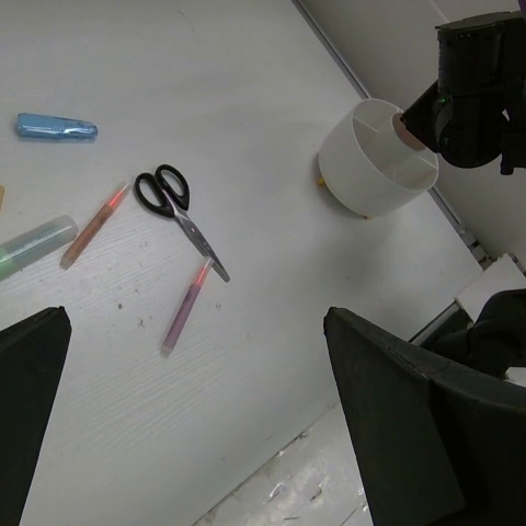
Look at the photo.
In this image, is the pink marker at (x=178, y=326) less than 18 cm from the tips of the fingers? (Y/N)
N
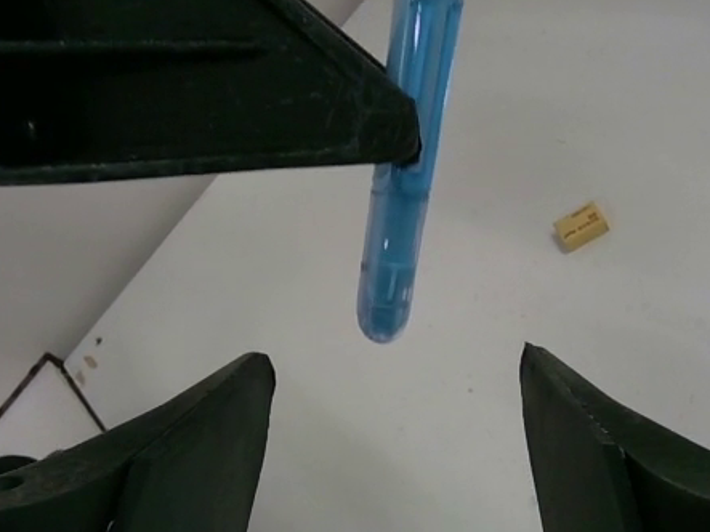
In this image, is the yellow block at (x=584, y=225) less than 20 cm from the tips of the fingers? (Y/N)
N
